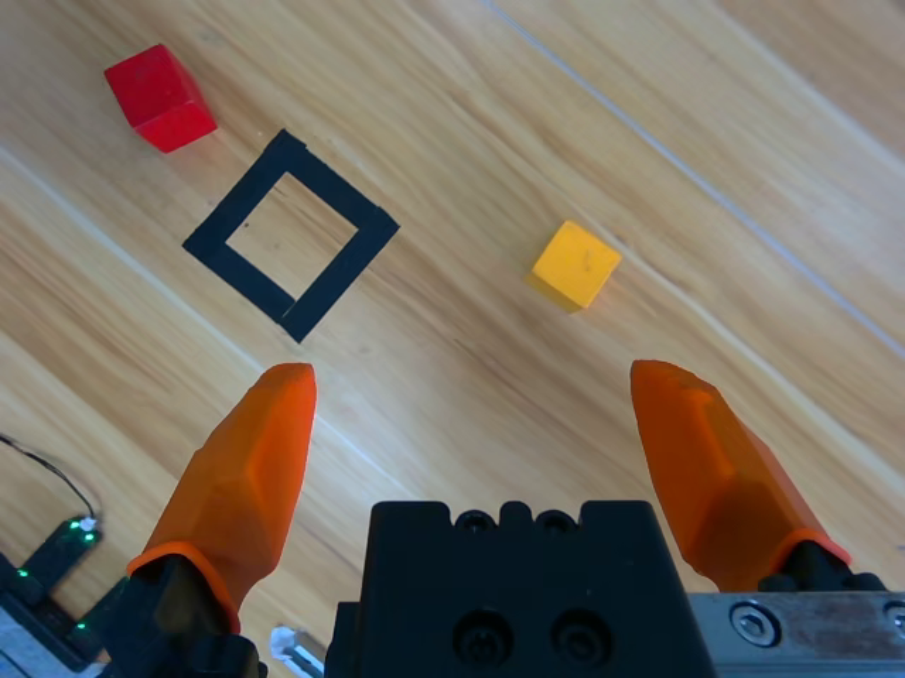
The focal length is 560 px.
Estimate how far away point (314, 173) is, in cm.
36.7
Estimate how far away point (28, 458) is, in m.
0.358
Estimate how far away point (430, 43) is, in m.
0.371
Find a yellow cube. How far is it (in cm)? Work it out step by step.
Location: (577, 263)
Edge pixels: (544, 247), (602, 288)
Span in the image = sqrt((602 - 544)**2 + (288 - 247)**2) = 71 px
Physical span ~ 4.2 cm
Distance = focal length * physical span / span in the image = 560 * 4.2 / 71 = 33.1 cm
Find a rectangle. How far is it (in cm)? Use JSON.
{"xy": [290, 236], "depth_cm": 36.6}
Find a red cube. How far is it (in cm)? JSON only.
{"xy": [161, 98], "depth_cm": 32.5}
